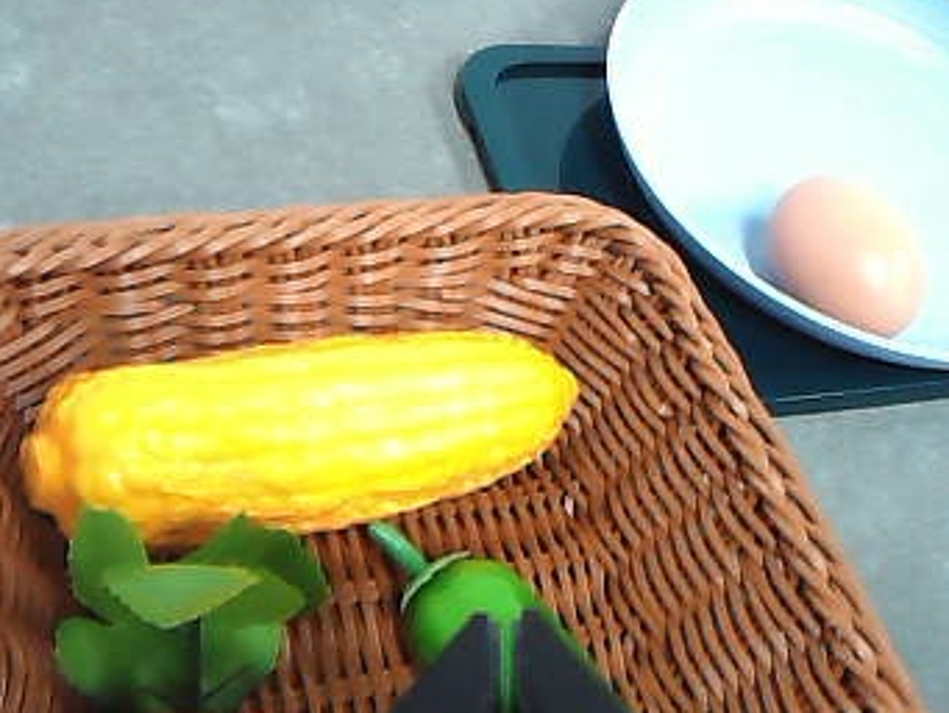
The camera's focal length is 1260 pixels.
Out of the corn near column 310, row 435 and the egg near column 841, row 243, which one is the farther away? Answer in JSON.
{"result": "egg"}

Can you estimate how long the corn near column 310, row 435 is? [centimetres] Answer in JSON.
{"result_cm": 13.3}

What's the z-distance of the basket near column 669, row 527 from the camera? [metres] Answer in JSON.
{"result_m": 0.324}

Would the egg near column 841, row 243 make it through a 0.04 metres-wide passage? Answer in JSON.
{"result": false}

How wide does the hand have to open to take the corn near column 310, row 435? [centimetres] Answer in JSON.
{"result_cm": 4.4}

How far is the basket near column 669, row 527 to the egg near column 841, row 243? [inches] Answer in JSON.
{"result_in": 5.0}

